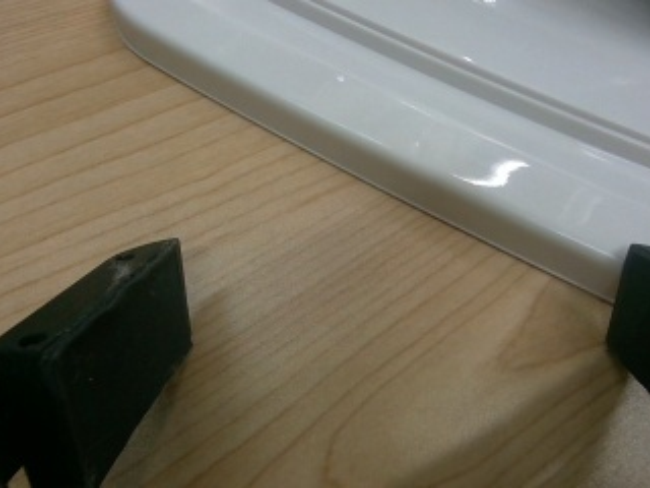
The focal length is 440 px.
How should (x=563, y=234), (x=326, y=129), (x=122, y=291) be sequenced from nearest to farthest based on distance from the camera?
1. (x=122, y=291)
2. (x=563, y=234)
3. (x=326, y=129)

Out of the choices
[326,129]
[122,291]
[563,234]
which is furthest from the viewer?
[326,129]

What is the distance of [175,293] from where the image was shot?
0.271 feet

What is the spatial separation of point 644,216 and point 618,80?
54 mm

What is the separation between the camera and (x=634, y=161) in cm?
9.8

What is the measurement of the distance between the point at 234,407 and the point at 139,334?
0.107ft

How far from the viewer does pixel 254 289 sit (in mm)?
106

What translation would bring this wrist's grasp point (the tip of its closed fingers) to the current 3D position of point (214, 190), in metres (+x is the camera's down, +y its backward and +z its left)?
(-0.022, -0.007, 0.047)

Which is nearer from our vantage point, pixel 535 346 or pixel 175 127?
pixel 535 346

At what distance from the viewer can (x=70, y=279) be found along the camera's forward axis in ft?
0.361

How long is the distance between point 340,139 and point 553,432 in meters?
0.084

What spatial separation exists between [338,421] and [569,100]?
100 millimetres

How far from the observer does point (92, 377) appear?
0.063 meters

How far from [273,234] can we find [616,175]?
0.081 meters

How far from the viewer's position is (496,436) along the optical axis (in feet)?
0.291

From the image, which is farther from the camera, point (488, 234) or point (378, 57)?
point (378, 57)

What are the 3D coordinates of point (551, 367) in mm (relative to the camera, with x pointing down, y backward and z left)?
(27, -93, -50)

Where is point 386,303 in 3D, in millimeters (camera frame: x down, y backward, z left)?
(14, -102, -15)

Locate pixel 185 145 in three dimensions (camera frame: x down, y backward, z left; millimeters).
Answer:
(-27, -126, 38)

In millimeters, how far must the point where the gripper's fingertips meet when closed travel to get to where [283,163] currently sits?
42

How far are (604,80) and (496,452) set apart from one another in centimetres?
10.3

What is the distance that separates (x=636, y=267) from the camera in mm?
75

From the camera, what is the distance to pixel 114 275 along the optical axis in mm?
74

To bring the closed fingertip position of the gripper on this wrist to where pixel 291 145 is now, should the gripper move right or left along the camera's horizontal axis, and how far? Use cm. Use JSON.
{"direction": "left", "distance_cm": 2.7}

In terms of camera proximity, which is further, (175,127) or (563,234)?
(175,127)

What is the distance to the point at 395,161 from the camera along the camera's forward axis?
109 mm

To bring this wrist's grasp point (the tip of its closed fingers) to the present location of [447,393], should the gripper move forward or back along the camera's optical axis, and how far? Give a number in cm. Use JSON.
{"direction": "back", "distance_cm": 1.9}
